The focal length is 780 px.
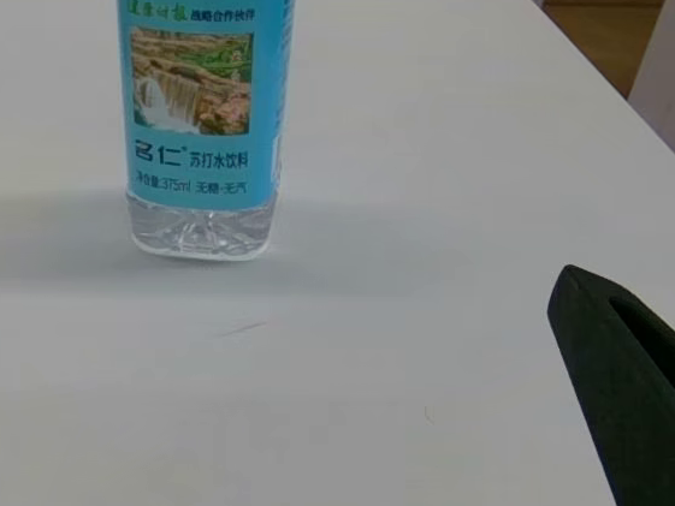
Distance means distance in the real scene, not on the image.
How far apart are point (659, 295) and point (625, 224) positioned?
0.046m

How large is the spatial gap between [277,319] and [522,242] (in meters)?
0.107

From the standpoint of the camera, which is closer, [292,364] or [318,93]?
[292,364]

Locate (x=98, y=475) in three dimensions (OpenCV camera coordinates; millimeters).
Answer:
(-63, 59, 196)

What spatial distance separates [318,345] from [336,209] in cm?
8.5

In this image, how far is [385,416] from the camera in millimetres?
228

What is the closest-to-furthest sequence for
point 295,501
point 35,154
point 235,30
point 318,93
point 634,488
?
1. point 634,488
2. point 295,501
3. point 235,30
4. point 35,154
5. point 318,93

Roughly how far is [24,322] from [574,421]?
0.171 m

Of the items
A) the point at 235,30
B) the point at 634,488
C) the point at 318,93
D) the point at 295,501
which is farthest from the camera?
the point at 318,93

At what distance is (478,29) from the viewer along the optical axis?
513 millimetres

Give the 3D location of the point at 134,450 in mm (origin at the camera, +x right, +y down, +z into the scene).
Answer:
(-56, 54, 204)

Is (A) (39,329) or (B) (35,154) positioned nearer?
(A) (39,329)

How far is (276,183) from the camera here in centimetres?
27.7

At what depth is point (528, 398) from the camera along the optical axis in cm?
24.3

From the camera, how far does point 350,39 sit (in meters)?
0.485

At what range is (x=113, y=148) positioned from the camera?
0.350 metres

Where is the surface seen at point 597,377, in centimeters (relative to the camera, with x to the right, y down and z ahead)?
(3.5, 1.8, 11.7)

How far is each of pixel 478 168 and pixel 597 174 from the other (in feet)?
0.163

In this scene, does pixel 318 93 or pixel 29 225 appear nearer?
pixel 29 225

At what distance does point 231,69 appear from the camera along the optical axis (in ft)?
0.797

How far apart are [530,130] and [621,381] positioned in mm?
302

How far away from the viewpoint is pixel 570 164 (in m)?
0.373

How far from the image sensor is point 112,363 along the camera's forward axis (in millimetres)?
232
